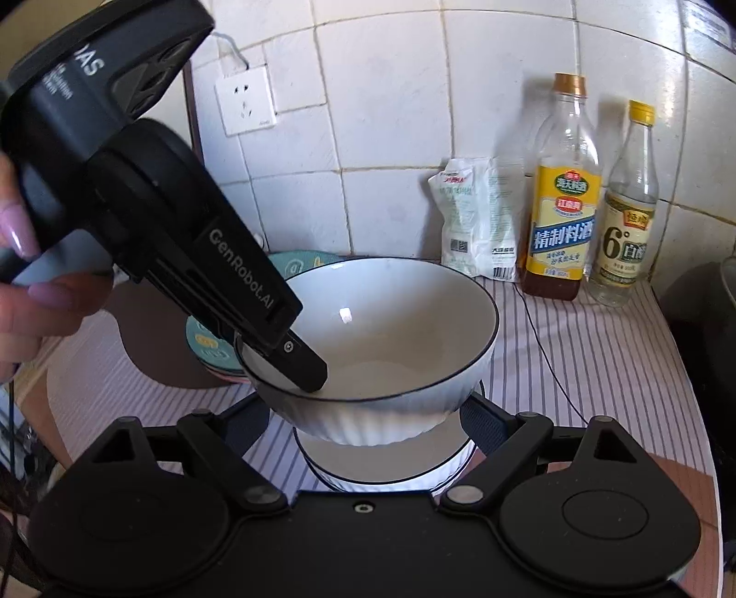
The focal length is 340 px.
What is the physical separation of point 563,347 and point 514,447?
27.5cm

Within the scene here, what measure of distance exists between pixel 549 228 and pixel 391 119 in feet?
0.75

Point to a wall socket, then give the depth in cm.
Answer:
(247, 100), 39.3 cm

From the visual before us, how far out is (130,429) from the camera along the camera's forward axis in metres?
0.07

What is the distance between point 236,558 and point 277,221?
20.12 inches

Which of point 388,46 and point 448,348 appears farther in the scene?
point 388,46

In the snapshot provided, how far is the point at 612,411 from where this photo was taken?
22.2 cm

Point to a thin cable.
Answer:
[546,358]

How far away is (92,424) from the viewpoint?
0.28m

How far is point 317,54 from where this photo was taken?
340 mm

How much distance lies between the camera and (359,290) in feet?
0.59

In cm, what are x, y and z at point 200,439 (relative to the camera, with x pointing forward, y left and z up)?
(7.3, 4.0, -3.0)

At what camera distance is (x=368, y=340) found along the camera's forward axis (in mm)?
176

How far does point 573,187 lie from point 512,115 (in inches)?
4.58

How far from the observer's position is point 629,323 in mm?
311

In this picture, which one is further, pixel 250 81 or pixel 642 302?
pixel 250 81

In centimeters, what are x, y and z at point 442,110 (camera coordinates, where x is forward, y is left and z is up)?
(34.5, -9.4, 24.5)

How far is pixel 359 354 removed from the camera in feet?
0.56

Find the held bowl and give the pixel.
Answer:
[392,341]

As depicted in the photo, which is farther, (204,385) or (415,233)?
(415,233)
